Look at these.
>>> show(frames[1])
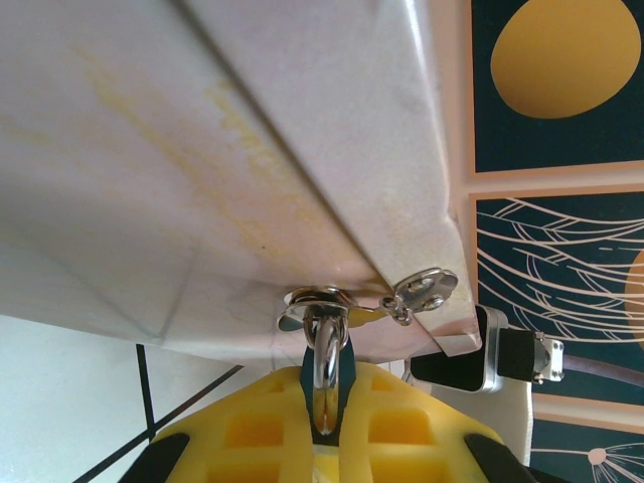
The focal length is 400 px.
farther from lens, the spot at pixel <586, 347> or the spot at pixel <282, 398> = spot at pixel <586, 347>
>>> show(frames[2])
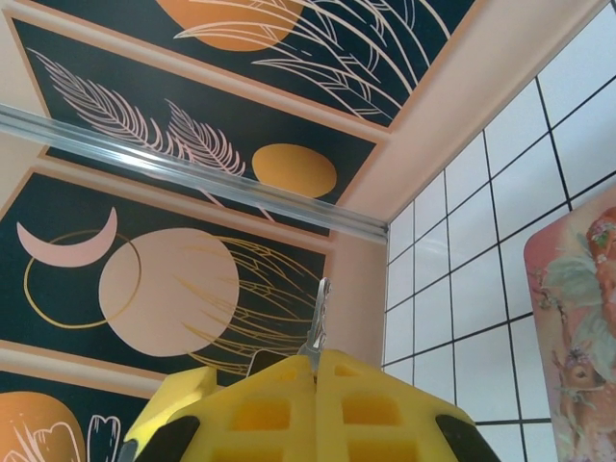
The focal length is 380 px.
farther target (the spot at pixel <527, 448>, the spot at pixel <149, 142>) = spot at pixel <149, 142>
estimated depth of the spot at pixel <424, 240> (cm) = 64.6
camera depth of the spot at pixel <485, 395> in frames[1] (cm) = 19.9
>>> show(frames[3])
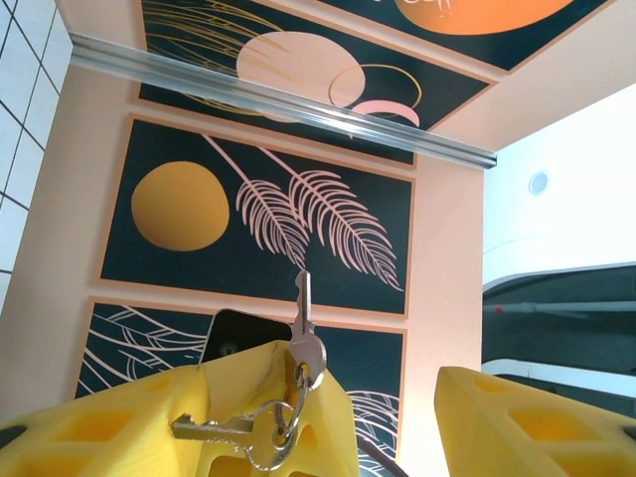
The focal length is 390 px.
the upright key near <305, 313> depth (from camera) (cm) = 10.3
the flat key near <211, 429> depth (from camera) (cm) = 8.7
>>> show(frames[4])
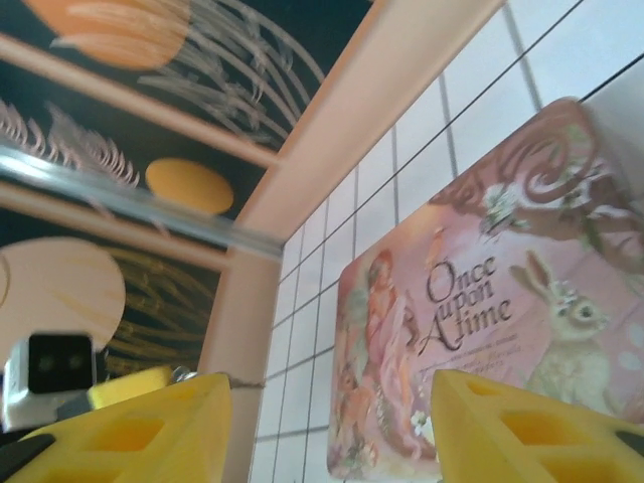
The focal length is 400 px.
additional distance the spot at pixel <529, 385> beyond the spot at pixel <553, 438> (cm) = 10.8
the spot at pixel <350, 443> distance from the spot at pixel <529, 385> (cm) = 15.2
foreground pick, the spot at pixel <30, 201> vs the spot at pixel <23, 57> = spot at pixel <23, 57>
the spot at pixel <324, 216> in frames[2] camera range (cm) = 86.0
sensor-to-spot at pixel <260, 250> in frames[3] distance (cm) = 78.4
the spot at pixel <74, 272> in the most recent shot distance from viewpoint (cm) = 73.4
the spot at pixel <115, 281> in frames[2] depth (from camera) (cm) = 68.1
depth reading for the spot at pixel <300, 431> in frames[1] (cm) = 6.6
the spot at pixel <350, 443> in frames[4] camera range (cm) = 28.3
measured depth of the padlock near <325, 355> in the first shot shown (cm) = 7.5
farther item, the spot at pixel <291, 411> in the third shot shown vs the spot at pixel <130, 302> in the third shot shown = spot at pixel <130, 302> in the third shot shown
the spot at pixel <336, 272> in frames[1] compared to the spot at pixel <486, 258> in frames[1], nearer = spot at pixel <336, 272> in frames[1]
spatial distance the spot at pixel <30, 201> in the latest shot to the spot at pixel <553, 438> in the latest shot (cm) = 91.1
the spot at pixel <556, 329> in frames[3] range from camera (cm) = 143.7
